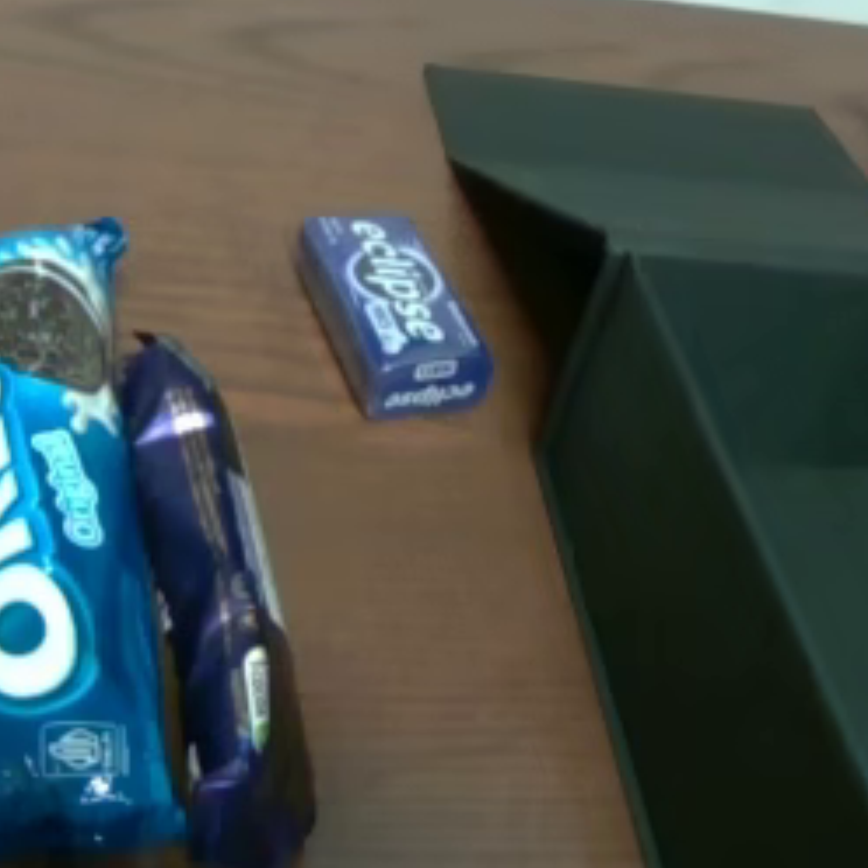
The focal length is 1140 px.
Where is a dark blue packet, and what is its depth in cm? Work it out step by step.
Pixel: (204, 603)
Endpoints: (168, 616), (275, 599)
Span in pixels = √((275 − 168)² + (616 − 599)²) = 108 px
Physical span ≈ 2.4 cm
Depth = focal length × physical span / span in pixels = 1140 × 2.4 / 108 = 25.3 cm
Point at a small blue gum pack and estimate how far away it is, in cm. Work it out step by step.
Pixel: (393, 313)
Endpoints: (331, 341), (447, 283)
Span in pixels = √((447 − 331)² + (341 − 283)²) = 130 px
Physical span ≈ 4.1 cm
Depth = focal length × physical span / span in pixels = 1140 × 4.1 / 130 = 36.0 cm
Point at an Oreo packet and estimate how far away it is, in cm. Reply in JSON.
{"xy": [40, 568], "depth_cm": 23.7}
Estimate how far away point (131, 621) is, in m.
0.241
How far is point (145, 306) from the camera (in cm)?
36.6
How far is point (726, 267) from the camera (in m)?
0.299
